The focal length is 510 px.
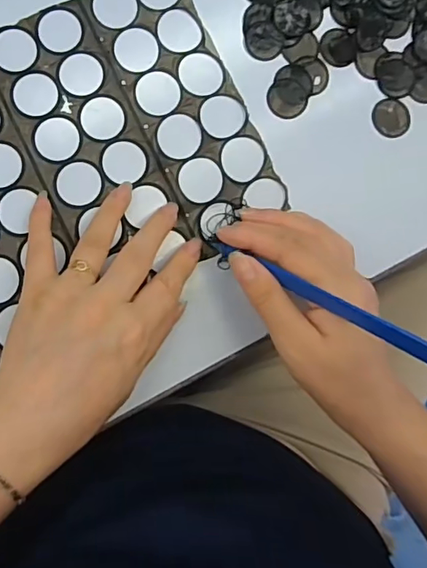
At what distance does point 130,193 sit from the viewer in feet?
1.06

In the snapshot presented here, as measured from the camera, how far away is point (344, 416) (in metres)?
0.32

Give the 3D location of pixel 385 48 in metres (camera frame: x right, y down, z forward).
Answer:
(0.118, -0.173, 0.378)

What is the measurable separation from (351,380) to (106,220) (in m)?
0.16

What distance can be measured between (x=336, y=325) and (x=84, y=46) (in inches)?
9.06

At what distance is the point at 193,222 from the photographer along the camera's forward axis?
34.3 cm

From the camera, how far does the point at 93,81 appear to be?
1.022 ft

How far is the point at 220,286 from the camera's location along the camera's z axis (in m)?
0.37

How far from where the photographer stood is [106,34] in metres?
0.31

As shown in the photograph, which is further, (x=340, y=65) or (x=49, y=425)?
(x=340, y=65)

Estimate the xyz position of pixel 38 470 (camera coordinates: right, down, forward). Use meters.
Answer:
(-0.092, 0.092, 0.261)

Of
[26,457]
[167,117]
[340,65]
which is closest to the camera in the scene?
[26,457]

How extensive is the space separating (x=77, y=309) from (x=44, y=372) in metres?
0.04

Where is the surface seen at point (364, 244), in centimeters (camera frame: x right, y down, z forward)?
(9.5, -3.3, 37.9)

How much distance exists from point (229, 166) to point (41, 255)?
0.14 metres

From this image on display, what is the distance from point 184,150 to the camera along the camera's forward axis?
1.103ft

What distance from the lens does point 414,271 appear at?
1.879 feet

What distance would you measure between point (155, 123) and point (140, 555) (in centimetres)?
24.9

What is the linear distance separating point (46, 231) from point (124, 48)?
5.38 inches

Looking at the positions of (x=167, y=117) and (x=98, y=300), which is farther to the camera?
(x=167, y=117)

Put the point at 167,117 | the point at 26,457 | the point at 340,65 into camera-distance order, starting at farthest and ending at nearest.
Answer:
the point at 340,65 > the point at 167,117 > the point at 26,457

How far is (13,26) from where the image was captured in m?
0.29

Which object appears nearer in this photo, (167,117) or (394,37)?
(167,117)
